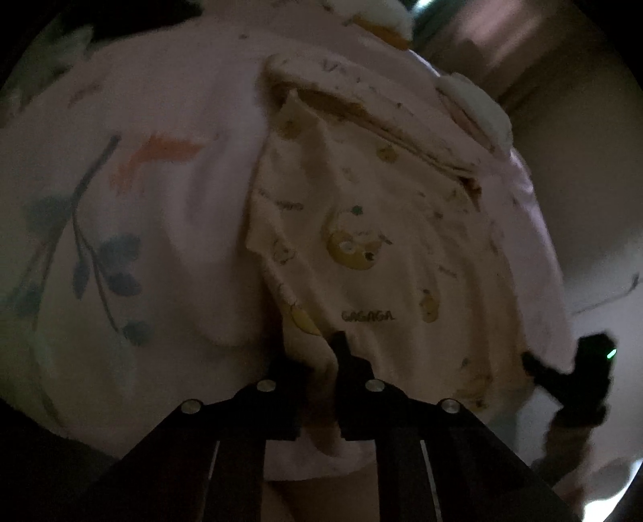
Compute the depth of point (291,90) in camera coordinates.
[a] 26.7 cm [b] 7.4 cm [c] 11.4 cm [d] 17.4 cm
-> d
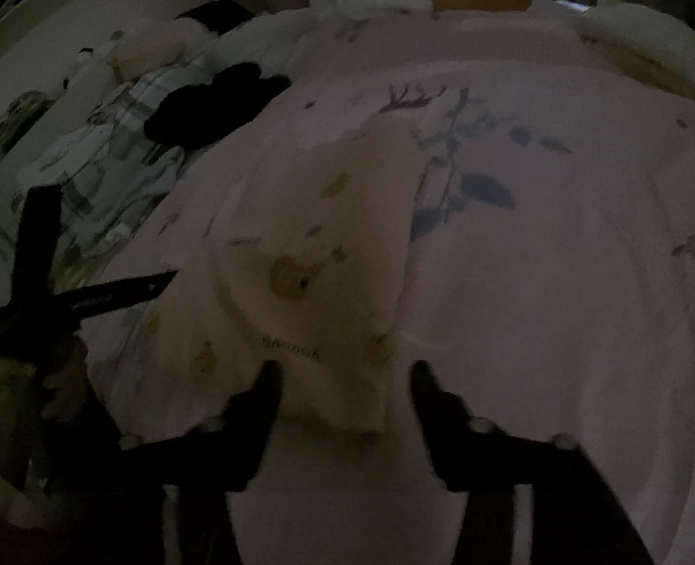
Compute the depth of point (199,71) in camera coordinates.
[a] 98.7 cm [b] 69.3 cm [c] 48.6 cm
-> b
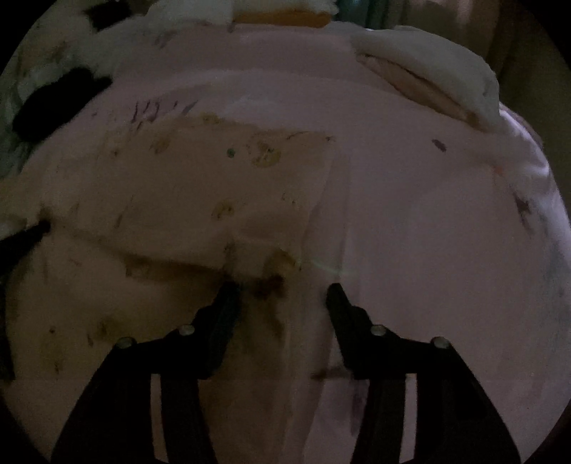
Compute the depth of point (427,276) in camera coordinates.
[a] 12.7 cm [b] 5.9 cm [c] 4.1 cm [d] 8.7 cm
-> a
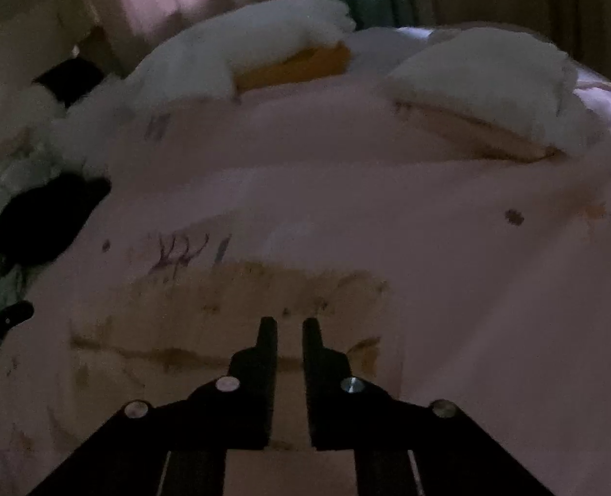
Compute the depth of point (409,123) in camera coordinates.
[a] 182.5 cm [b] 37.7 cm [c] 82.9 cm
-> b
